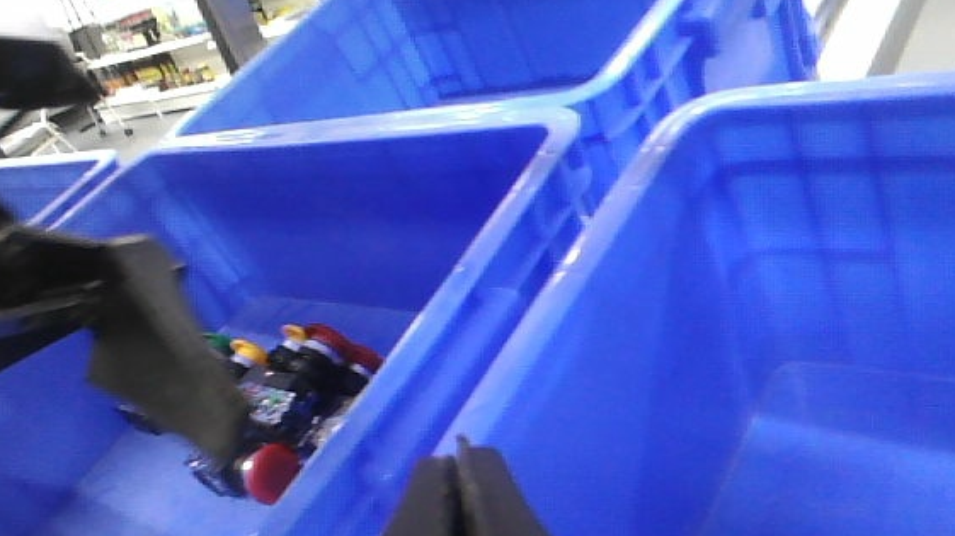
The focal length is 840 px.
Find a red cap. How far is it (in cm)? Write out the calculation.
Position in the image: (268, 472)
Edge pixels: (250, 495), (287, 446)
Apparent span = sqrt((287 - 250)^2 + (495 - 446)^2) = 61 px
True span: about 3.7 cm
Depth = focal length * true span / apparent span = 840 * 3.7 / 61 = 51.0 cm
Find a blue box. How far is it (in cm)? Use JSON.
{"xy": [611, 9], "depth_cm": 73.3}
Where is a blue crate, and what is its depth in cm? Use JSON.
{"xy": [737, 404], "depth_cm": 42.3}
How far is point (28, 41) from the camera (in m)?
0.232
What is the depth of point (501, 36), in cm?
82.2
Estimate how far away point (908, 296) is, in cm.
37.8
